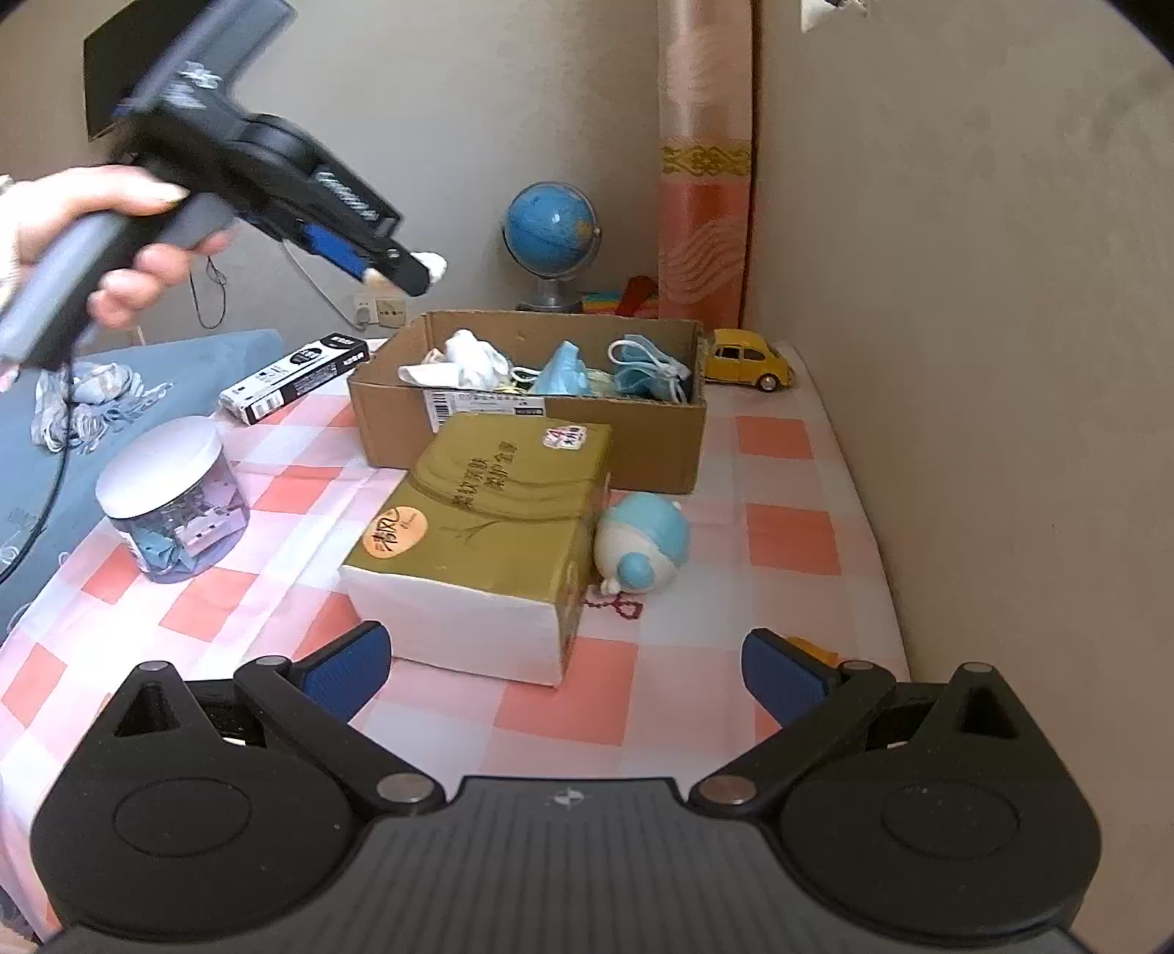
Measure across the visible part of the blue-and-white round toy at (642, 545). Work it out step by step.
True size ≈ 4.8 cm
Opposite edges: (642, 492), (642, 592)
Apparent size = 592 - 492 = 100 px
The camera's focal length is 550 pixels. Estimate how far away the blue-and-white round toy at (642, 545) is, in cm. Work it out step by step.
Distance = focal length * true size / apparent size = 550 * 4.8 / 100 = 26.4 cm
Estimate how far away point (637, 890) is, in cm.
4.0
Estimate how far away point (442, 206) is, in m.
1.199
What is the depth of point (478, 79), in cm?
98.6
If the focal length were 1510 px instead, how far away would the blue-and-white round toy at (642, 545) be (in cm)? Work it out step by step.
Distance = focal length * true size / apparent size = 1510 * 4.8 / 100 = 72.5 cm
